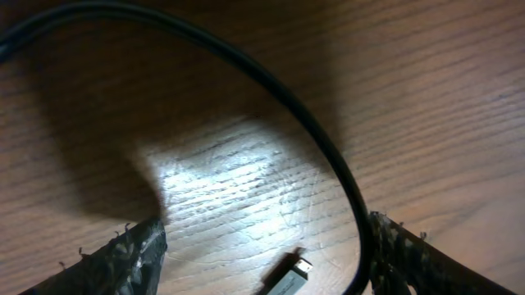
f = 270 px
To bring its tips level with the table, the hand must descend 0.7in.
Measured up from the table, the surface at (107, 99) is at 0.0in.
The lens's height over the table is 3.4in.
